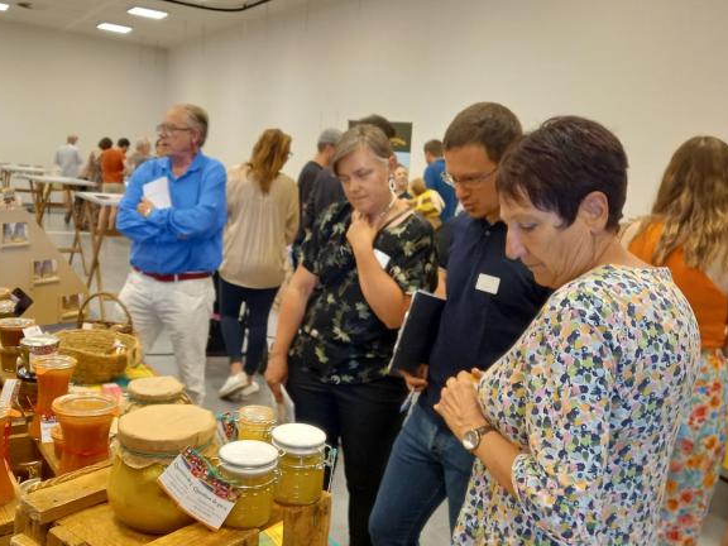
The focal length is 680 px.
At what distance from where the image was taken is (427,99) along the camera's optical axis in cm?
701

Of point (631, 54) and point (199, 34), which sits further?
point (199, 34)

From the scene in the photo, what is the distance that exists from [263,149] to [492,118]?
7.93 feet

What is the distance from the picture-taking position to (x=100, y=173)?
11.0 meters

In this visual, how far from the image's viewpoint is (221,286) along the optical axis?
3.85 m

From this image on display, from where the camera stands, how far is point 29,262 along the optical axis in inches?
112

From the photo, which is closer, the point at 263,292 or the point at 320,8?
the point at 263,292

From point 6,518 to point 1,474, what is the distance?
0.08 metres

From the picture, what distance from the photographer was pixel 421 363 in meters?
1.65

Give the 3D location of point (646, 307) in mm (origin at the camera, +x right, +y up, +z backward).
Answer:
(366, -45, -899)

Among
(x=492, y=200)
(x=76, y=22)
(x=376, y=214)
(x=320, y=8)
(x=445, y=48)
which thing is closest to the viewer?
(x=492, y=200)

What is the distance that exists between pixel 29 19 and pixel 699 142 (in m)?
13.4

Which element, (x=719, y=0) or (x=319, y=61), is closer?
(x=719, y=0)

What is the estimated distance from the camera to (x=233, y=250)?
3.69 meters

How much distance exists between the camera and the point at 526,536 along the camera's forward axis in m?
1.04

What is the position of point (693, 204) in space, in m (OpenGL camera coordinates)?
(0.93, 0.20, -1.97)

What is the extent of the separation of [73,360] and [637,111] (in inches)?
175

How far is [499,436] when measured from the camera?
102 cm

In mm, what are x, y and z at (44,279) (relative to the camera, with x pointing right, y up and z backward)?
(-1394, -30, -2892)

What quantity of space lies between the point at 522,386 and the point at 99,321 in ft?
5.31

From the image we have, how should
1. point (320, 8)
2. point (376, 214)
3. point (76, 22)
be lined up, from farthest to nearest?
point (76, 22) → point (320, 8) → point (376, 214)

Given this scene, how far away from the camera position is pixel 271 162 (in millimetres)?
3720

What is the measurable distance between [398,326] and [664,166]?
3.55 metres
